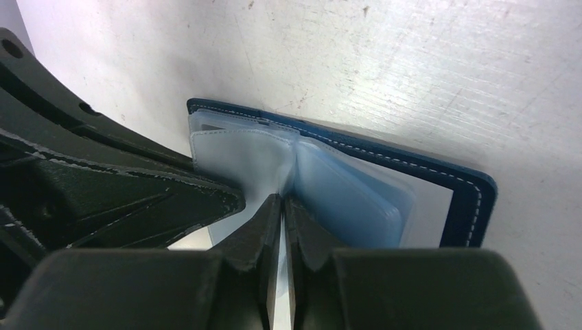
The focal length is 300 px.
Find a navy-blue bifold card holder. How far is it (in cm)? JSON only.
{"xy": [386, 196], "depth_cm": 11.0}
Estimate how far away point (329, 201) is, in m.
0.127
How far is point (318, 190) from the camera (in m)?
0.129
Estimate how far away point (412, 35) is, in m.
0.089
